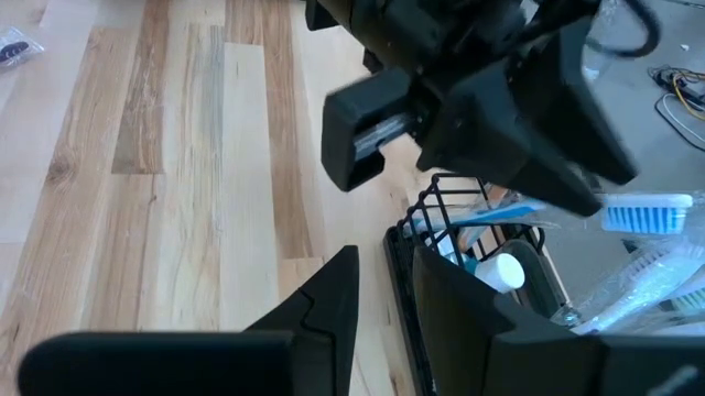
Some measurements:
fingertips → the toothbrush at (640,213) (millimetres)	120
